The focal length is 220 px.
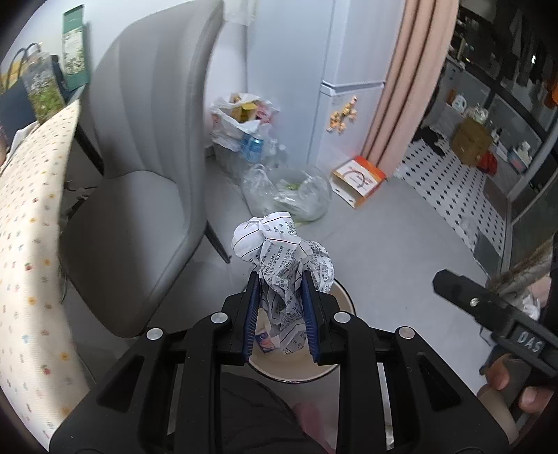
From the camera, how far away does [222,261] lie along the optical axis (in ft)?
2.876

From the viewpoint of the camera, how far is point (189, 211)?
1.393ft

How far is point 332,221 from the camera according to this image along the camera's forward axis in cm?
102.0

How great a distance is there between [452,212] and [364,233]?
0.825m

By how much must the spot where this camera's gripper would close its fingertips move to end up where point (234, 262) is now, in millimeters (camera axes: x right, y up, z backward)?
(-186, -128, -747)

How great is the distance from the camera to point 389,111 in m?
0.875

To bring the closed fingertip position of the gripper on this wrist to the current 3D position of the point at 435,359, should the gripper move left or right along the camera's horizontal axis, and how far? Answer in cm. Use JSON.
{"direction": "right", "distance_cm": 5.2}

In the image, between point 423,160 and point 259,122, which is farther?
point 423,160

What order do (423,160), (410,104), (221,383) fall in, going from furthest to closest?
1. (423,160)
2. (410,104)
3. (221,383)

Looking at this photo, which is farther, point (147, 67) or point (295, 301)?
point (147, 67)

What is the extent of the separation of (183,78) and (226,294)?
0.748 metres

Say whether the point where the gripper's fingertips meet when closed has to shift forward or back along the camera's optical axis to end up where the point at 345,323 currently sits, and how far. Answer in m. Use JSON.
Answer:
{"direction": "back", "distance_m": 0.059}

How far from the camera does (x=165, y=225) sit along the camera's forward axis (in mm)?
448

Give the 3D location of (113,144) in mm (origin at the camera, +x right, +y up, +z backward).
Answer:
(-491, 233, -465)

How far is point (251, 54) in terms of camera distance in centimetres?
78.1

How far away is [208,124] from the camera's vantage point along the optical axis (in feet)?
3.344

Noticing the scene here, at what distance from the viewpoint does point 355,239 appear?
975 mm

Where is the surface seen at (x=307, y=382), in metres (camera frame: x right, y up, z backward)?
(0.052, -0.290, -0.312)

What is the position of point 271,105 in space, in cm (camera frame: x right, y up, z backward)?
(-3.5, 55.1, -90.3)

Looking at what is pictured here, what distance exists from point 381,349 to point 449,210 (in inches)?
62.84

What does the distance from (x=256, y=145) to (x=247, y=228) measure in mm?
774

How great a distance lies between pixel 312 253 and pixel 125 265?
1.472 feet

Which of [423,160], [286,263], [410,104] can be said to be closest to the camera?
[286,263]

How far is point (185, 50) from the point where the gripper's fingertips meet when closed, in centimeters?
33.9

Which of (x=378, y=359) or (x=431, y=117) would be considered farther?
(x=431, y=117)

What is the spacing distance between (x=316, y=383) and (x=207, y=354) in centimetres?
80.3

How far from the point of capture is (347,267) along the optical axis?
2.934 ft
